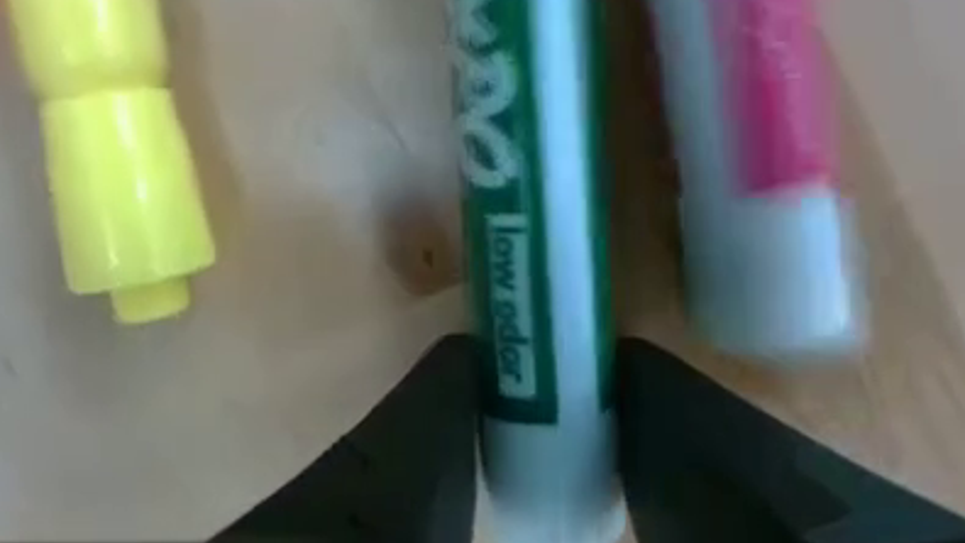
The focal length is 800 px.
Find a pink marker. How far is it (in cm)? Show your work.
Location: (746, 77)
Opposite edges: (665, 90), (823, 68)
Size in pixels = √((823 - 665)² + (90 - 68)²) = 160 px
True size ≈ 1.6 cm
Distance = focal length × true size / size in pixels = 800 × 1.6 / 160 = 8.0 cm
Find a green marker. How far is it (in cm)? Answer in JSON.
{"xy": [521, 174], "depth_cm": 8.2}
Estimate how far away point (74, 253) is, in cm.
9.2
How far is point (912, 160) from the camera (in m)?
0.096
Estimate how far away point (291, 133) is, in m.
0.102
